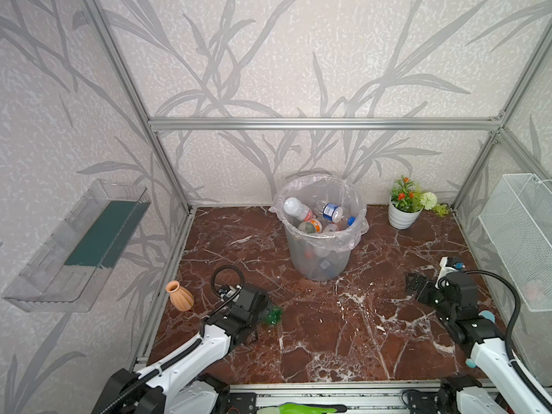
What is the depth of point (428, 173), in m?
1.152
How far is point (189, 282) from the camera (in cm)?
99.9
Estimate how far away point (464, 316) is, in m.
0.625
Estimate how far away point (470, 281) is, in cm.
62.6
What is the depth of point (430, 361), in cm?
83.5
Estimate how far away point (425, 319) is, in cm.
91.5
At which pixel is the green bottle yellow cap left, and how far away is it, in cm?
(276, 315), 87.6 cm
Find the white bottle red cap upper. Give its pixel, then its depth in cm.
(293, 206), 87.2 cm
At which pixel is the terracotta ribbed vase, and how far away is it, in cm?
(182, 299), 87.5 cm
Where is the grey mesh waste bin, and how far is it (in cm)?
(318, 262), 91.8 cm
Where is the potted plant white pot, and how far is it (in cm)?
(399, 219), 109.4 cm
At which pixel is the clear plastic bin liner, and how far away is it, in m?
(308, 190), 0.936 m
